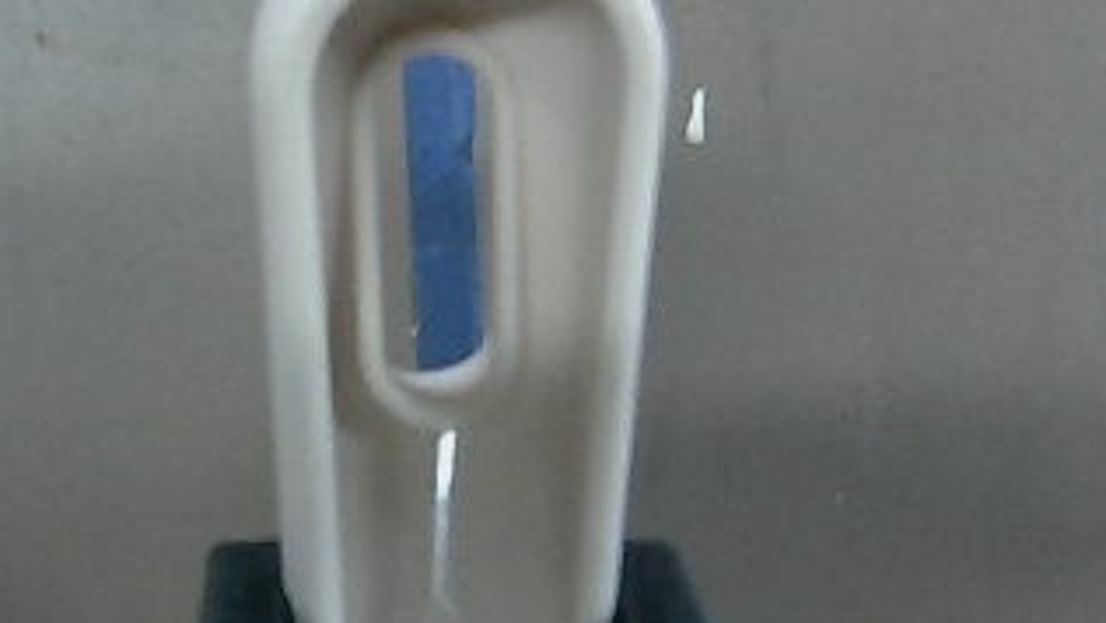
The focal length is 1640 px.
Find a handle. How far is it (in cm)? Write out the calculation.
Position in the image: (449, 495)
Opposite edges: (278, 462), (624, 462)
Size in the image = 624 - 278 = 346 px
Actual size: about 3.1 cm
Distance from the camera = focal length * actual size / size in the image = 1640 * 3.1 / 346 = 14.7 cm
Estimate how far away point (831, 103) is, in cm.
24.6
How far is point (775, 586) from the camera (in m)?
0.248
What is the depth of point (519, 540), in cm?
15.2
